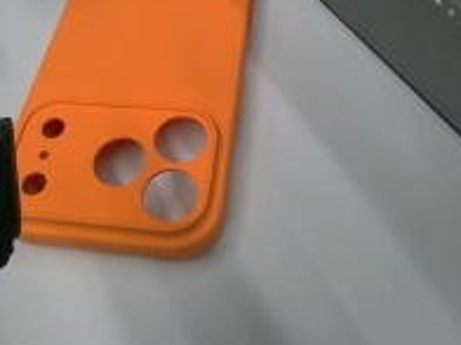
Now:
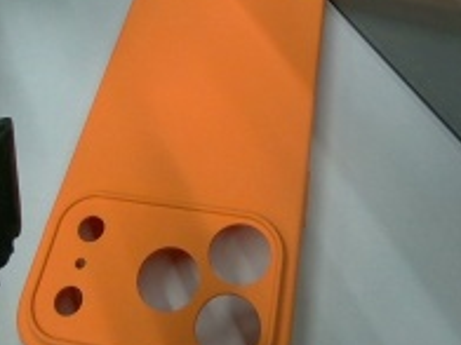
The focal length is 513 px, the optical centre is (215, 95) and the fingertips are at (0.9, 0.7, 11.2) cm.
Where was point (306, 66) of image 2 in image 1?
out of view
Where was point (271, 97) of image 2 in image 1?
[210, 20]
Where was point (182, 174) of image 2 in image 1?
[132, 82]
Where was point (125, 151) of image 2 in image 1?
[83, 67]
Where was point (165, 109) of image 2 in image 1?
[118, 33]
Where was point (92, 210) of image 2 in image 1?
[54, 113]
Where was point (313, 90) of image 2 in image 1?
[247, 14]
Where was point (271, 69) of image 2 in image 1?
out of view
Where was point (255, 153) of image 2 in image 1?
[195, 63]
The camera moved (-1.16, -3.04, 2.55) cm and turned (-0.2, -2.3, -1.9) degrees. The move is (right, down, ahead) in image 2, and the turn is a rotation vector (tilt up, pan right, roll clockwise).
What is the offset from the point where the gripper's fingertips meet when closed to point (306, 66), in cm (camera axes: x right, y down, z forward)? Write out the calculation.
In image 1: out of view, so can't triangulate
Depth ≈ 17.7 cm
Right of the camera = (x - centre x) · depth / focal length = (306 - 215) · 17.7 / 513 = 3.1 cm
Down from the camera = (y - centre y) · depth / focal length = (66 - 95) · 17.7 / 513 = -1.0 cm
From the fingertips = (right, down, depth) - fingertips = (3.1, -1.0, 17.7) - (0.9, 0.7, 11.2) = (2.2, -1.7, 6.5) cm
Would the fingertips close on that exact spot? no
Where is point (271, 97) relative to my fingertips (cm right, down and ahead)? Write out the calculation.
In image 1: (210, 20)
Lens distortion: small
Without the rotation = (210, 20) rotated by (0.2, 2.3, 1.9) degrees = (233, 18)
Shift in y = 18 - 97 = -79 px
Pixels from centre = 18 - 95 = -77 px
Depth = (focal length · move down - pixels from centre · move ahead) / shift = (513 · (-3.04) - (-77) · 2.55) / (-79) = (-1559.52 - (-196.35)) / (-79) = -1363.17 / (-79) = 17.3 cm
Right of the camera = (x - centre x) · depth / focal length = (271 - 215) · 17.3 / 513 = 1.9 cm
Down from the camera = (y - centre y) · depth / focal length = (97 - 95) · 17.3 / 513 = 0.1 cm
From the fingertips = (right, down, depth) - fingertips = (1.9, 0.1, 17.3) - (0.9, 0.7, 11.2) = (1.0, -0.6, 6.1) cm
Would the fingertips close on that exact spot? no
